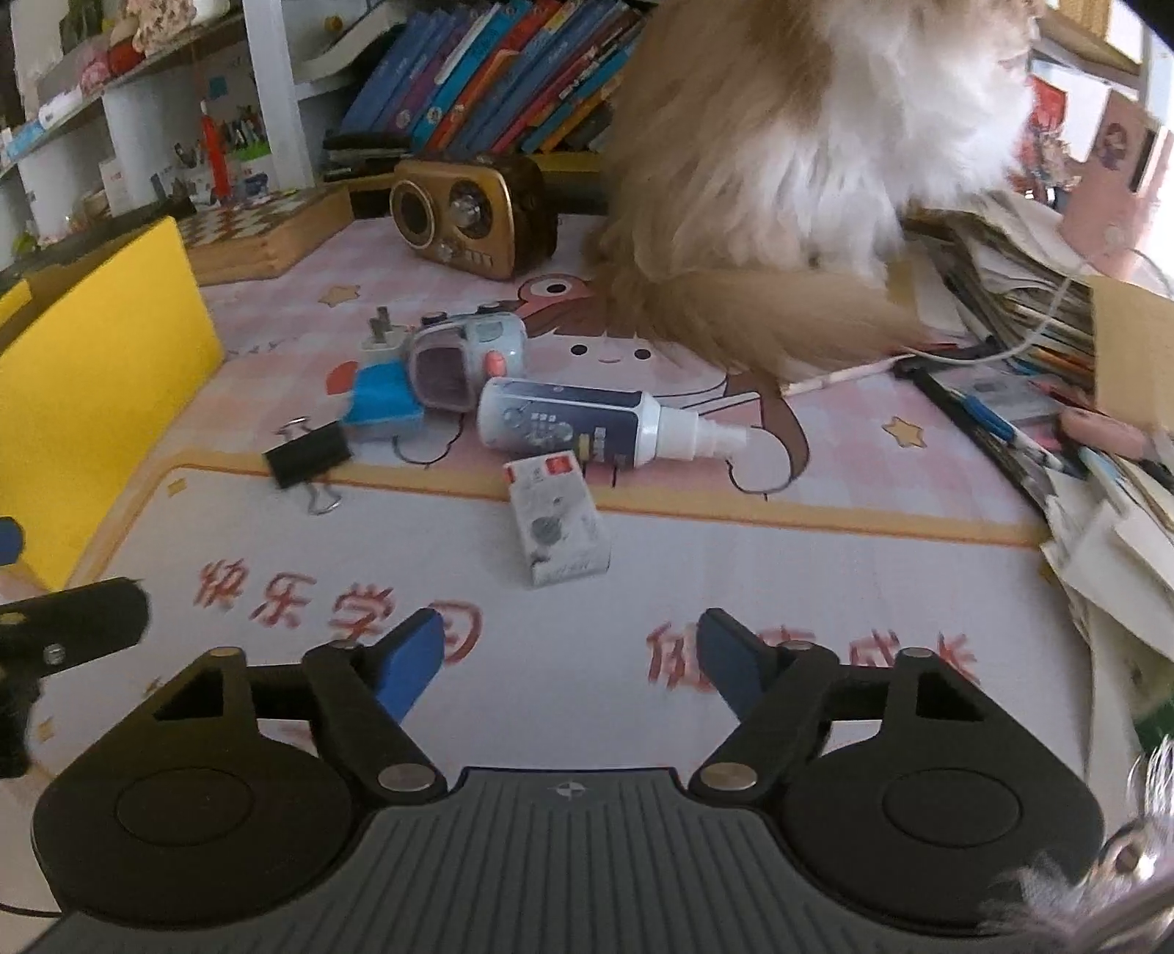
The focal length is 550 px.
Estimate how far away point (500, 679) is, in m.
0.179
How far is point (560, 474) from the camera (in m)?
0.222
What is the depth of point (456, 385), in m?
0.253
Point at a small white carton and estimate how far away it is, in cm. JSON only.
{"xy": [558, 525], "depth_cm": 20.4}
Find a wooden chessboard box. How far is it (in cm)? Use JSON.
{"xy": [257, 228], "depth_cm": 41.3}
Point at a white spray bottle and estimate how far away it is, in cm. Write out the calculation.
Location: (580, 419)
Opposite edges: (476, 413), (747, 444)
Size in the image = sqrt((747 - 476)^2 + (444 - 413)^2) = 273 px
Physical size: about 11.6 cm
Distance = focal length * physical size / size in the image = 550 * 11.6 / 273 = 23.4 cm
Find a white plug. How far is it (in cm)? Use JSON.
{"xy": [382, 338], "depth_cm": 27.6}
